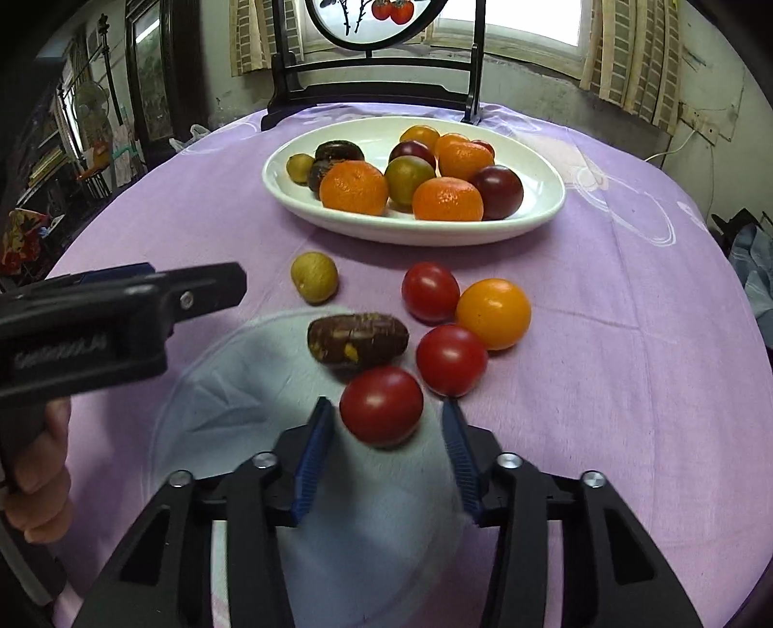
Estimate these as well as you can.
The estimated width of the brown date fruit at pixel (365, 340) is 2 cm.
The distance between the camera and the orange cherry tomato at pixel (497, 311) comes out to 12 cm.
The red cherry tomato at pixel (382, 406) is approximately 3 cm in width.
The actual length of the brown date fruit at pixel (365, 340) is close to 4 cm.
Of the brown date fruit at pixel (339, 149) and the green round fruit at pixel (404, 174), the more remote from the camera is the brown date fruit.
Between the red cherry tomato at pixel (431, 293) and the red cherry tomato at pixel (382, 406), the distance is 6 cm.
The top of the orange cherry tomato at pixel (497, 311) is 3 cm above the work surface.
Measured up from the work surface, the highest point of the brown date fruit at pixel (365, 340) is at 3 cm.
